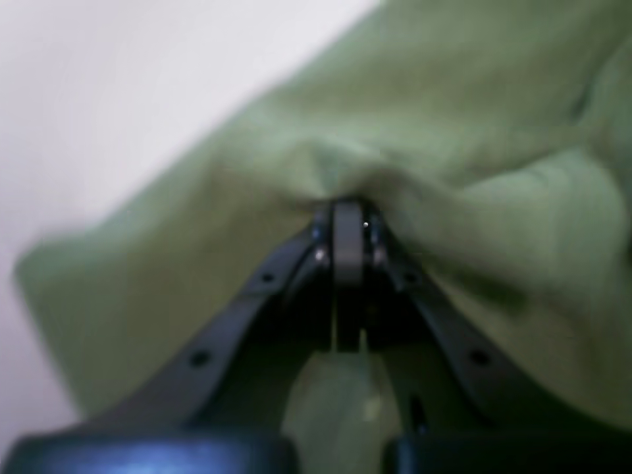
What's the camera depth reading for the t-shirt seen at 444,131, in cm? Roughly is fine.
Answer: About 13 centimeters
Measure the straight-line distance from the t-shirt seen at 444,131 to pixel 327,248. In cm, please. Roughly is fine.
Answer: About 7 centimeters
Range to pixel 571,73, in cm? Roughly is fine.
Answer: About 12 centimeters
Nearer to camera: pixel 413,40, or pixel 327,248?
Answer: Pixel 327,248
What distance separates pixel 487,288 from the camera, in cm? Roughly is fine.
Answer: About 12 centimeters
